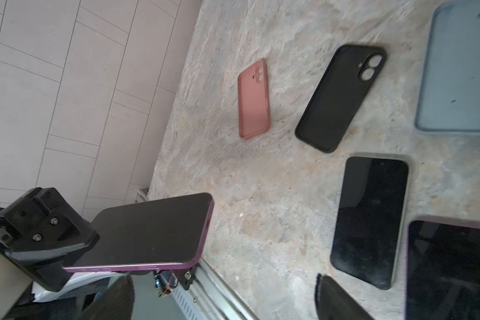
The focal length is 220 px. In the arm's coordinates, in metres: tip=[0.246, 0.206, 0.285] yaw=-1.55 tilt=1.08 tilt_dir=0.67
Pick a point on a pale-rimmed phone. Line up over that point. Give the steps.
Pale-rimmed phone: at (369, 220)
Where the gripper would land: (383, 256)
Error right in the image: about -0.007 m
Error up in the image: about 0.039 m
Image right, in the arm's axes = (cos(yaw), sin(yaw)) = (cos(-1.55), sin(-1.55)) = (0.021, -1.000)
Image up, in the arm's axes = (-sin(yaw), cos(yaw)) = (1.000, 0.021)
Move = error right * image right + error up * image up = -0.007 * (0.021, -1.000) + 0.039 * (1.000, 0.021) = (0.039, 0.008) m
Goal = tip + move = (0.246, 0.206) + (0.039, 0.008) = (0.285, 0.214) m
Distance to move = sqrt(0.039^2 + 0.008^2) = 0.040 m
Lined up to begin with (within 0.02 m)? 0.040 >= 0.02, so no
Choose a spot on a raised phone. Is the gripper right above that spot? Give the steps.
Raised phone: at (147, 234)
Where the gripper would land: (383, 256)
Error right in the image: about -0.119 m
Error up in the image: about 0.023 m
Image right, in the arm's axes = (cos(yaw), sin(yaw)) = (cos(-1.55), sin(-1.55)) = (0.021, -1.000)
Image up, in the arm's axes = (-sin(yaw), cos(yaw)) = (1.000, 0.021)
Move = error right * image right + error up * image up = -0.119 * (0.021, -1.000) + 0.023 * (1.000, 0.021) = (0.021, 0.119) m
Goal = tip + move = (0.246, 0.206) + (0.021, 0.119) = (0.267, 0.325) m
Distance to move = sqrt(0.021^2 + 0.119^2) = 0.121 m
Lined up (within 0.02 m)? 0.121 >= 0.02, so no
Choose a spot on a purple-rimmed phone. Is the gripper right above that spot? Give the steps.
Purple-rimmed phone: at (455, 282)
Where the gripper would land: (383, 256)
Error right in the image: about 0.056 m
Error up in the image: about -0.019 m
Image right, in the arm's axes = (cos(yaw), sin(yaw)) = (cos(-1.55), sin(-1.55)) = (0.021, -1.000)
Image up, in the arm's axes = (-sin(yaw), cos(yaw)) = (1.000, 0.021)
Move = error right * image right + error up * image up = 0.056 * (0.021, -1.000) + (-0.019) * (1.000, 0.021) = (-0.018, -0.056) m
Goal = tip + move = (0.246, 0.206) + (-0.018, -0.056) = (0.228, 0.150) m
Distance to move = sqrt((-0.018)^2 + (-0.056)^2) = 0.059 m
Lined up (within 0.02 m)? 0.059 >= 0.02, so no
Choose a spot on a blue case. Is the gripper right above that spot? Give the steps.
Blue case: at (470, 61)
Where the gripper would land: (383, 256)
Error right in the image: about 0.115 m
Error up in the image: about 0.189 m
Image right, in the arm's axes = (cos(yaw), sin(yaw)) = (cos(-1.55), sin(-1.55)) = (0.021, -1.000)
Image up, in the arm's axes = (-sin(yaw), cos(yaw)) = (1.000, 0.021)
Move = error right * image right + error up * image up = 0.115 * (0.021, -1.000) + 0.189 * (1.000, 0.021) = (0.191, -0.111) m
Goal = tip + move = (0.246, 0.206) + (0.191, -0.111) = (0.437, 0.095) m
Distance to move = sqrt(0.191^2 + (-0.111)^2) = 0.221 m
Lined up (within 0.02 m)? 0.221 >= 0.02, so no
